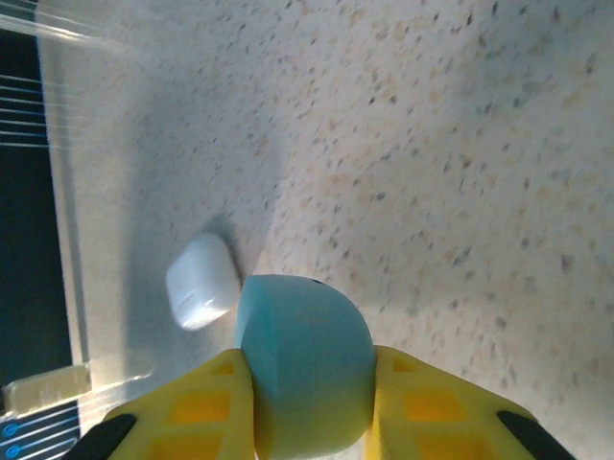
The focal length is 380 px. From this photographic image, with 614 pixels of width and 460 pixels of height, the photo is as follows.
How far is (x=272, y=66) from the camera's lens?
162 millimetres

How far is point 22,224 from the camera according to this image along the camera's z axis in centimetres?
62.3

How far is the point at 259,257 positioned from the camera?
0.183 metres

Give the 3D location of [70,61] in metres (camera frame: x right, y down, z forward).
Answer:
(-0.281, -0.204, 0.439)

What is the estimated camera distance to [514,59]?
9.3 cm

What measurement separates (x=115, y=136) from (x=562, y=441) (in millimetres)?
366

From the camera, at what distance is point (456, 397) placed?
6.7cm

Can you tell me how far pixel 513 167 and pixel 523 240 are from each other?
19 mm

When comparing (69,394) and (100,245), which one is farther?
(69,394)

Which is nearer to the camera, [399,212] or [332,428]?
[332,428]

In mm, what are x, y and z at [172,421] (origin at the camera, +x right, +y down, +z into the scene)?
(-23, 31, 62)

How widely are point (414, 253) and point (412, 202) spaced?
16mm

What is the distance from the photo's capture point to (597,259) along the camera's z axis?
0.275 feet

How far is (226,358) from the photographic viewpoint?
8.3cm

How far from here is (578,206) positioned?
0.281ft

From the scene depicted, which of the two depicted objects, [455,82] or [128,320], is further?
[128,320]

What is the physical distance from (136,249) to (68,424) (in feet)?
1.788

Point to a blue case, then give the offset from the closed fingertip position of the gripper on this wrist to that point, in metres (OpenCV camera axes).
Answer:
(305, 356), offset (-0.002, -0.011, -0.020)
